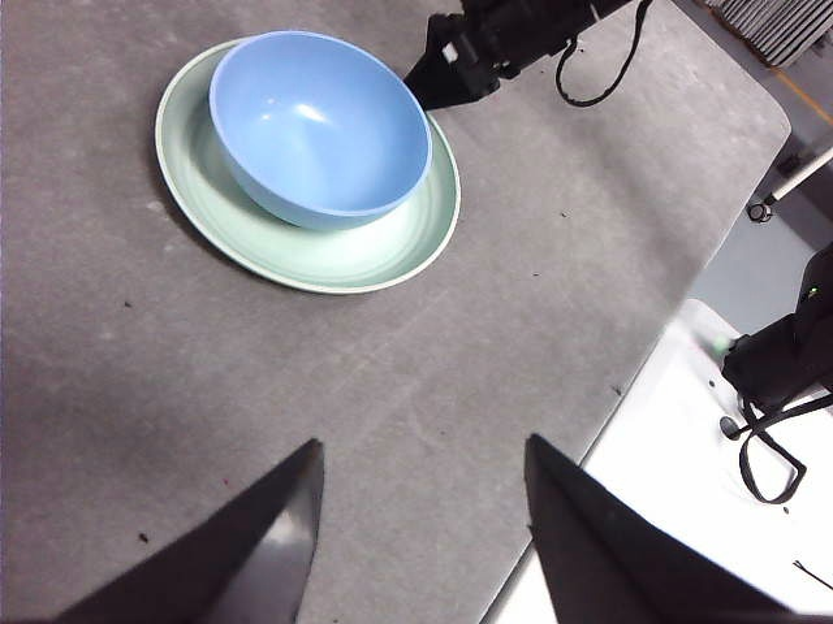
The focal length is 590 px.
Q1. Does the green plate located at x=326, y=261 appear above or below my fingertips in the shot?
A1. above

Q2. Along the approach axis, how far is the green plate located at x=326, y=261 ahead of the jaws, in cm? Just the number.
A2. 26.6

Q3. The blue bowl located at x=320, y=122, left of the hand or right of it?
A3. left

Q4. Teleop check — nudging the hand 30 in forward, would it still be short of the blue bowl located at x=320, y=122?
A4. no

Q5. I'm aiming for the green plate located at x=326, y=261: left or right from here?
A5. left

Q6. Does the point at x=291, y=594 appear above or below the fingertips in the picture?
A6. below

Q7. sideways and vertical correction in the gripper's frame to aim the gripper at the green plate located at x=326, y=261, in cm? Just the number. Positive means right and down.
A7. -6.6, 3.2

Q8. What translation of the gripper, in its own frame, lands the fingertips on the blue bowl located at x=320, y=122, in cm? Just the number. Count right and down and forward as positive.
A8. -7.9, -4.9, 35.7

